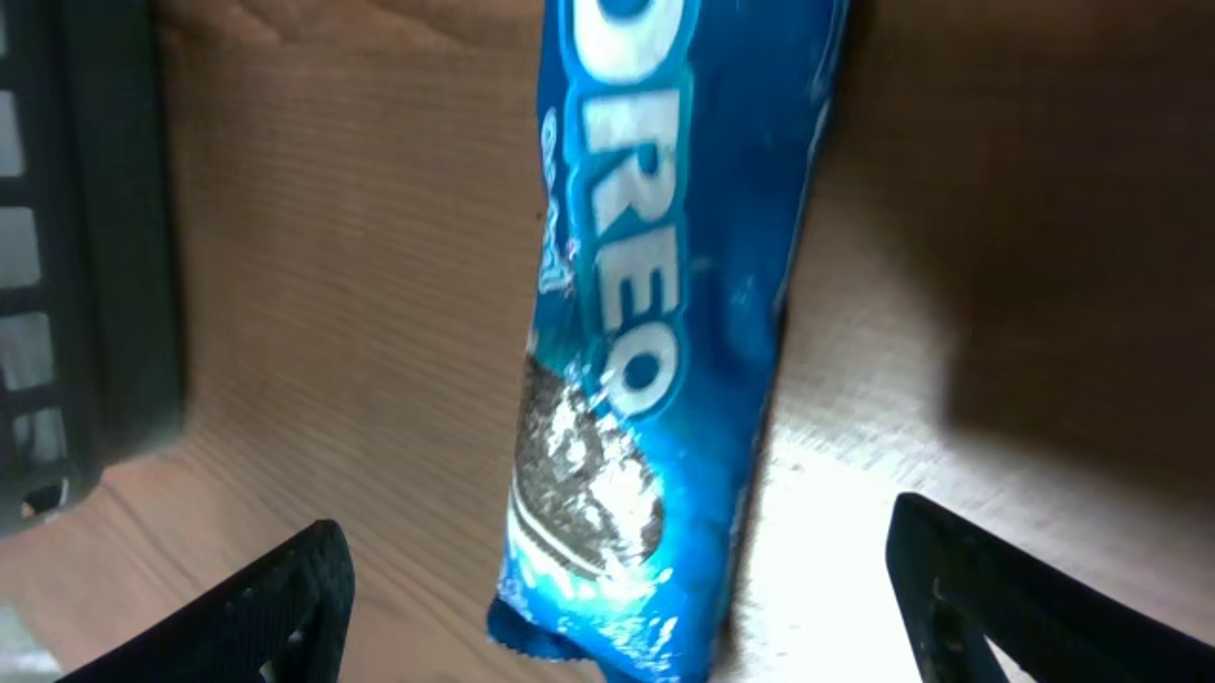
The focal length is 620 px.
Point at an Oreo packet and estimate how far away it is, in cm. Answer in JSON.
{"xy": [686, 97], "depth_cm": 9.3}
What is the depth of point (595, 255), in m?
0.105
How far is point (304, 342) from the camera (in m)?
0.213
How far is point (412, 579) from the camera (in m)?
0.205
